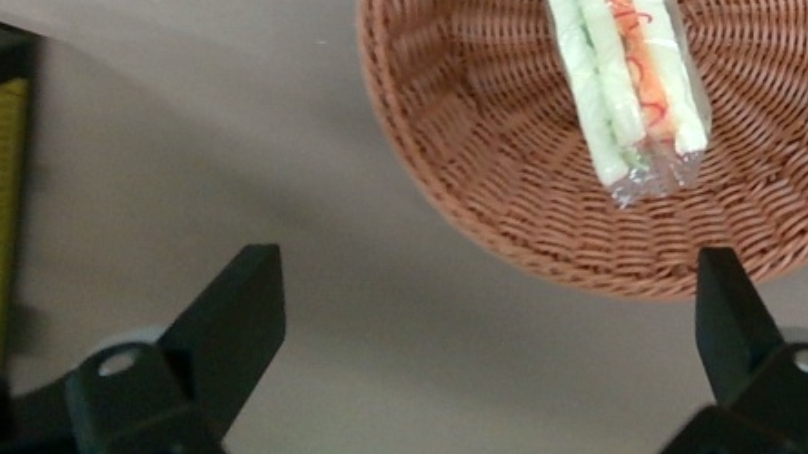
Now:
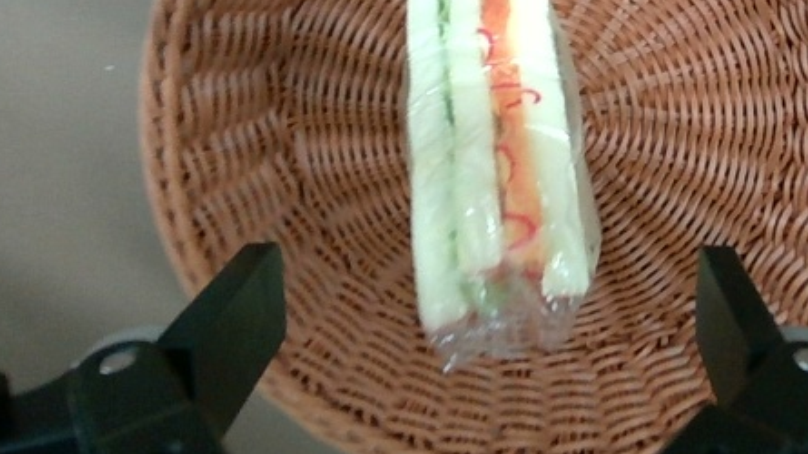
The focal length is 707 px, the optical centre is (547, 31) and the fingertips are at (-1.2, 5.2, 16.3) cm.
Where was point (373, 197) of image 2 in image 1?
[533, 104]
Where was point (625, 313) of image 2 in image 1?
[739, 161]
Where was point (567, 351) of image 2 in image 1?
[698, 195]
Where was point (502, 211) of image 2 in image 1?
[640, 102]
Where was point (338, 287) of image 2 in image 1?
[520, 173]
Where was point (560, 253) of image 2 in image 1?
[684, 124]
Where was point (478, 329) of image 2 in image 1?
[638, 180]
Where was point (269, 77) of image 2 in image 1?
[440, 29]
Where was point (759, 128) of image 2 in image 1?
out of view
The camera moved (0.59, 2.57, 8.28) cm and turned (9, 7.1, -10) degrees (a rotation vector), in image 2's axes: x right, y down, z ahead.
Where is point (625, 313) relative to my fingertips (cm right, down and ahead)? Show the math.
Same point in image 1: (739, 161)
Lens distortion: small
Without the rotation = (739, 161) rotated by (-9, -7.1, 10) degrees = (619, 300)
Disparity in y = 300 − 313 = -13 px
Pixels from centre = 300 − 31 = 269 px
Depth = (focal length × move down − pixels from centre × move ahead) ÷ disparity = (707 × 2.57 − 269 × 8.28) ÷ (-13) = (1816.99 − 2227.32) ÷ (-13) = -410.33 ÷ (-13) = 31.6 cm
Right of the camera = (x − centre x) × depth ÷ focal length = (625 − 547) × 31.6 ÷ 707 = 3.5 cm
Down from the camera = (y − centre y) × depth ÷ focal length = (313 − 31) × 31.6 ÷ 707 = 12.6 cm
Offset = (right, down, depth) − fingertips = (3.5, 12.6, 31.6) − (-1.2, 5.2, 16.3) = (4.7, 7.4, 15.3) cm
Between the fingers? no
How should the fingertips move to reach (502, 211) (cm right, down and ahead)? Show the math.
Same point in image 1: (640, 102)
Lens distortion: small
Without the rotation = (640, 102) rotated by (-9, -7.1, 10) degrees = (530, 223)
Disparity in x = 530 − 502 = 28 px
Pixels from centre = 530 − 547 = -17 px
Depth = (focal length × move right − pixels from centre × move ahead) ÷ disparity = (707 × 0.59 − (-17) × 8.28) ÷ 28 = (417.13 − (-140.76)) ÷ 28 = 557.89 ÷ 28 = 19.9 cm
Right of the camera = (x − centre x) × depth ÷ focal length = (502 − 547) × 19.9 ÷ 707 = -1.3 cm
Down from the camera = (y − centre y) × depth ÷ focal length = (211 − 31) × 19.9 ÷ 707 = 5.1 cm
Offset = (right, down, depth) − fingertips = (-1.3, 5.1, 19.9) − (-1.2, 5.2, 16.3) = (-0.1, -0.1, 3.6) cm
Between the fingers? no
